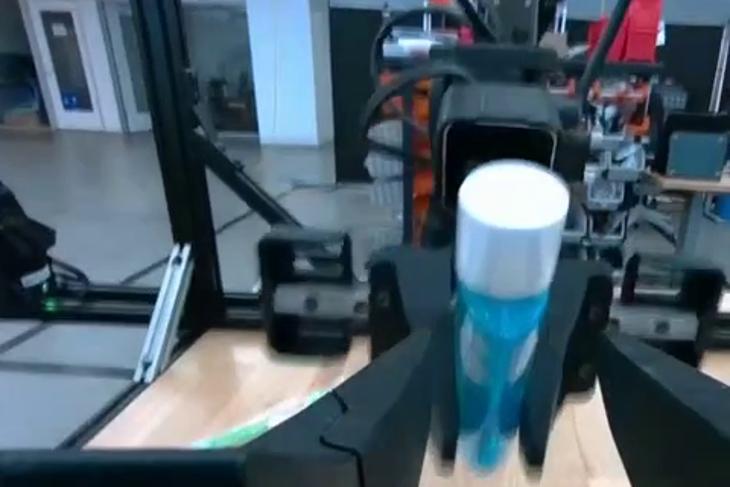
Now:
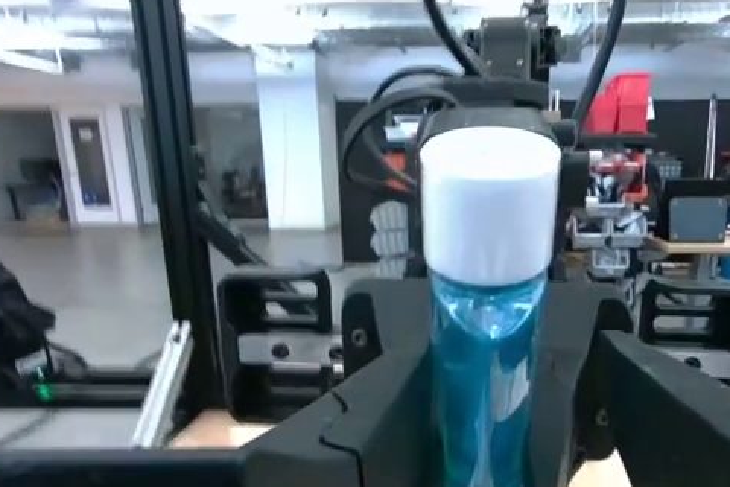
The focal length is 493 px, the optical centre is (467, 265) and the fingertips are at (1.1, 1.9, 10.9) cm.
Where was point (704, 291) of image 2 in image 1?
[682, 268]
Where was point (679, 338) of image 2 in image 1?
[655, 302]
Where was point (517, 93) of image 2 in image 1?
[526, 60]
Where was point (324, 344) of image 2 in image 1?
[349, 297]
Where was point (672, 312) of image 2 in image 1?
[652, 281]
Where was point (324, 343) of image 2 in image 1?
[349, 296]
